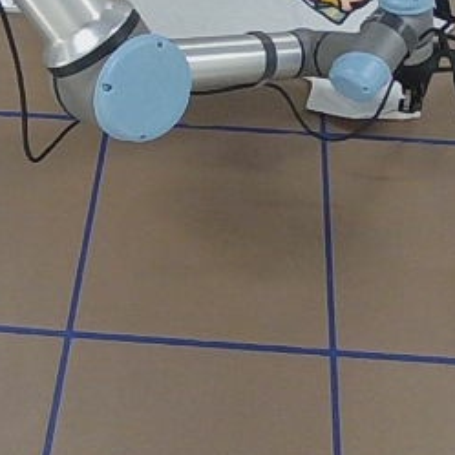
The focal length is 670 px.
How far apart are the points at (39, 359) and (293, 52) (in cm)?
59.4
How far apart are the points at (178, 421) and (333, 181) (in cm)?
47.7
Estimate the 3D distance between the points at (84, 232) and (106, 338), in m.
0.186
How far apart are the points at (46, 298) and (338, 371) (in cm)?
45.8
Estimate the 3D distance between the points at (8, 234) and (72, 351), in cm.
23.3
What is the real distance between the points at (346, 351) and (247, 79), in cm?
43.1
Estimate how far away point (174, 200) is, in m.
1.155
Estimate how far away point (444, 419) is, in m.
0.953
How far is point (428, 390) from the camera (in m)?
0.977
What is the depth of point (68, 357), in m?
1.002
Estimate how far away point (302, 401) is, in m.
0.966
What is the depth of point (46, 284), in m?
1.070
